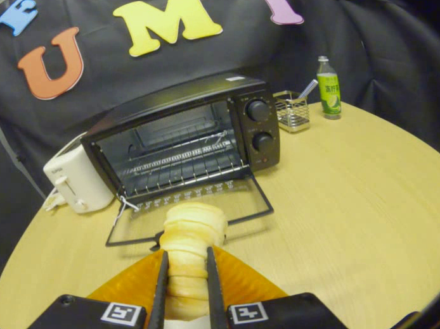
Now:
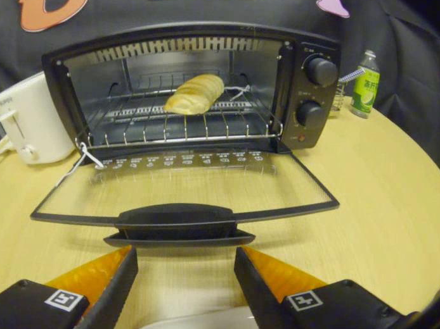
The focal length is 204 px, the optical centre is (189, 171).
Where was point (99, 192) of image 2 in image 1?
[137, 224]
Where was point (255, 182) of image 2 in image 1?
[237, 198]
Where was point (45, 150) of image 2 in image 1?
[92, 201]
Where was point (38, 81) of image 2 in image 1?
[79, 154]
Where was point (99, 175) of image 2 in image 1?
[136, 214]
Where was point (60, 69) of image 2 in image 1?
[95, 147]
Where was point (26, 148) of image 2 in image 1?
[78, 201]
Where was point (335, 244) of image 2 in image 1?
[298, 228]
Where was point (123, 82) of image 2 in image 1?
[136, 143]
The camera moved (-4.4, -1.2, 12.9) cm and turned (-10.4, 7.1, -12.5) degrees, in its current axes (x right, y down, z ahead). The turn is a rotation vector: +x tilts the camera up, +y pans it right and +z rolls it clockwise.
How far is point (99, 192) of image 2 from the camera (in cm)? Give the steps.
In image 1: (137, 224)
Lens distortion: too large to triangulate
Depth by eye ≈ 24.0 cm
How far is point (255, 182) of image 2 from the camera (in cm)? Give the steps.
In image 1: (237, 198)
Lens distortion: too large to triangulate
Depth by eye ≈ 23.7 cm
